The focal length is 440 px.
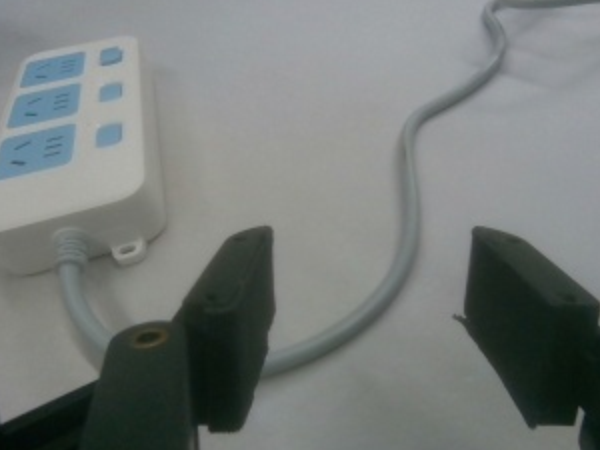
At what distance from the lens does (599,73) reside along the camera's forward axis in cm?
26.2

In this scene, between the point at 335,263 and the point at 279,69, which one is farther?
the point at 279,69

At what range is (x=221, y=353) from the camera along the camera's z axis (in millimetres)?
72

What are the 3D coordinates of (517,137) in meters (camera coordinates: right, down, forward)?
(0.118, -0.048, 0.228)

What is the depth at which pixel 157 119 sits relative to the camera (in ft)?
0.884

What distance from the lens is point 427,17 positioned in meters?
0.335

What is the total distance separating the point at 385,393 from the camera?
14.6 cm

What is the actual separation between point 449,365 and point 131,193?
14.2cm

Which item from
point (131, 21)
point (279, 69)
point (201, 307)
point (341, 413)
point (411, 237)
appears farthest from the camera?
point (131, 21)

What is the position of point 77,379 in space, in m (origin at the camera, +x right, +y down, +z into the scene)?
(-0.081, 0.056, 0.164)

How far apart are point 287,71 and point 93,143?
5.54 inches

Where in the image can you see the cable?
(391, 281)

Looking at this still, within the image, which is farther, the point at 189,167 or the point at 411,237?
the point at 189,167

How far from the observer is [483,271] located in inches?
3.49

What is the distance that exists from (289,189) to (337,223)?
34 millimetres

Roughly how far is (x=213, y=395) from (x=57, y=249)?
0.136m

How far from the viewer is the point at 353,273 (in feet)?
0.594

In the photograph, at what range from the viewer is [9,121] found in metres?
0.233
